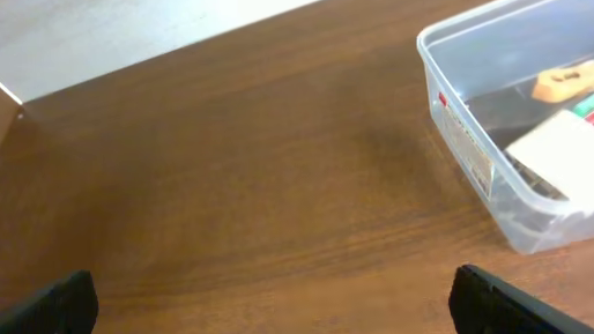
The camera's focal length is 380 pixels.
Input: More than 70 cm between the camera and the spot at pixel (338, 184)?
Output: no
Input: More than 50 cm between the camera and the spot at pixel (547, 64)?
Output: no
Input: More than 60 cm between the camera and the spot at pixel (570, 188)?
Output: no
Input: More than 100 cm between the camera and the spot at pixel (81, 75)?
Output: no
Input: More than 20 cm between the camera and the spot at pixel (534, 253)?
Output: yes
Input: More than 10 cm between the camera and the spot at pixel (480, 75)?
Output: yes
